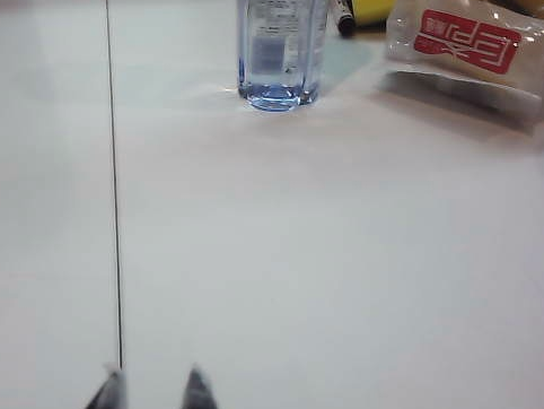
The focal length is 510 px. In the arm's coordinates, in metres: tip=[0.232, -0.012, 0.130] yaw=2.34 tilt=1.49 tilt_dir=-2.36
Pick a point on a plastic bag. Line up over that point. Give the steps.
Plastic bag: pixel (473, 19)
Going straight down, the gripper lands: below the picture
Offset right in the picture: about 0.176 m
Offset up in the picture: about 0.284 m
Picture right, in the arm's axes = (cos(yaw), sin(yaw)) = (cos(2.34), sin(2.34)) = (-0.696, 0.718)
Picture up, in the arm's axes = (-sin(yaw), cos(yaw)) = (-0.718, -0.696)
Move = offset right * picture right + offset up * picture up = 0.176 * (-0.696, 0.718) + 0.284 * (-0.718, -0.696) = (-0.326, -0.071) m
New position = tip + move = (0.232, -0.012) + (-0.326, -0.071) = (-0.094, -0.083) m
Distance to move = sqrt((-0.326)^2 + (-0.071)^2) = 0.334 m
Lined up before moving (within 0.02 m)? 0.334 >= 0.02, so no
